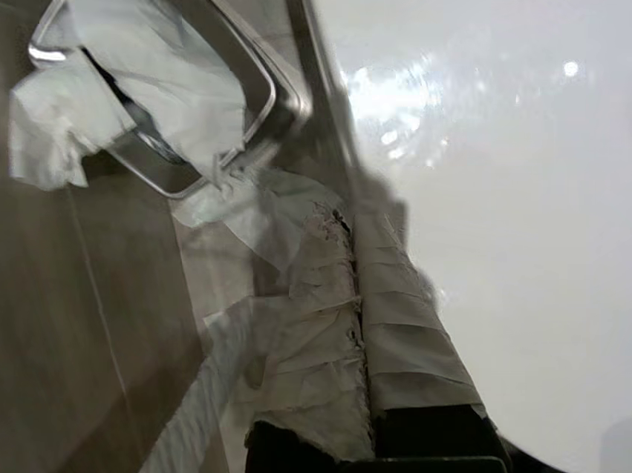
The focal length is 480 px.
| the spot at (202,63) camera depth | 0.48 m. |
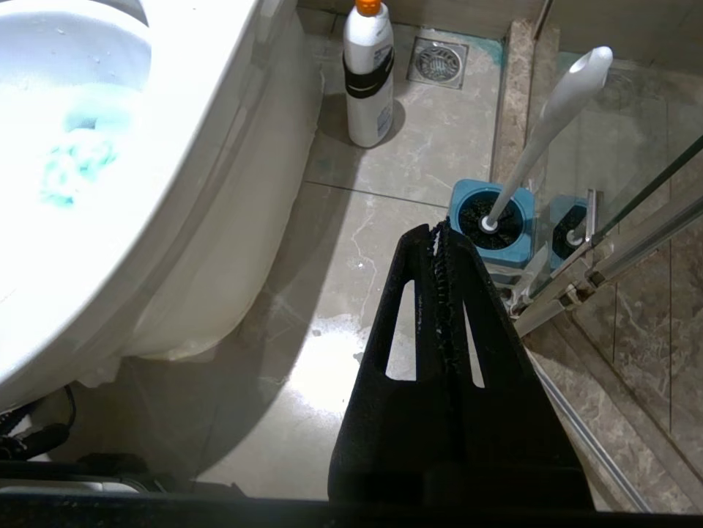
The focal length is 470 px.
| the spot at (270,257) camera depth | 0.67 m. |
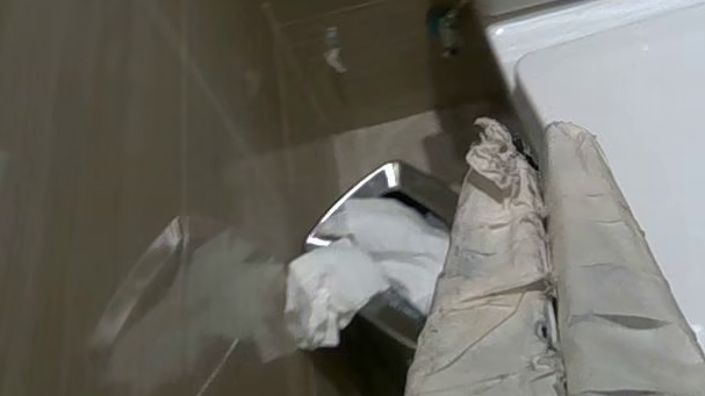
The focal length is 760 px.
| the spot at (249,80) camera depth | 0.89 m. |
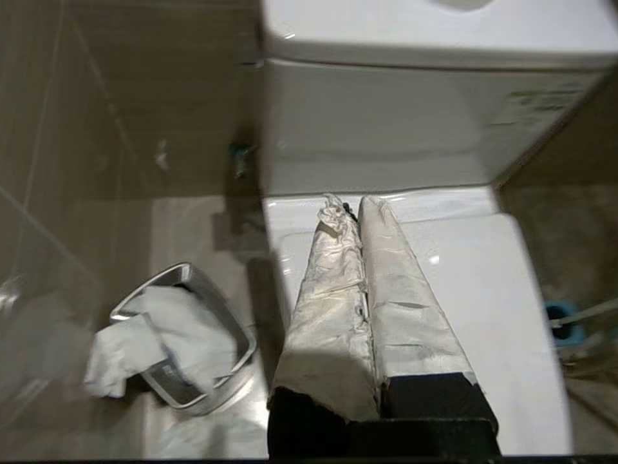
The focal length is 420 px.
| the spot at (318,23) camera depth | 0.41 m. |
